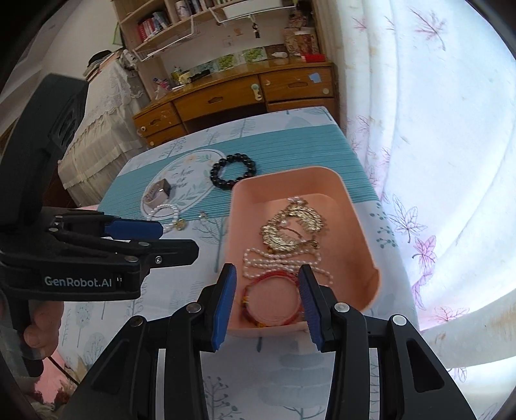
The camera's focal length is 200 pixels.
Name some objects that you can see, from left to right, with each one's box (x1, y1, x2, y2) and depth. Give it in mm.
- wooden desk: [133, 58, 339, 147]; 763 mm
- black bead bracelet: [210, 153, 256, 190]; 325 mm
- pink plastic tray: [225, 167, 380, 336]; 202 mm
- red bracelet: [241, 270, 302, 328]; 181 mm
- pearl necklace: [243, 247, 333, 285]; 212 mm
- gold bracelet: [261, 197, 324, 252]; 226 mm

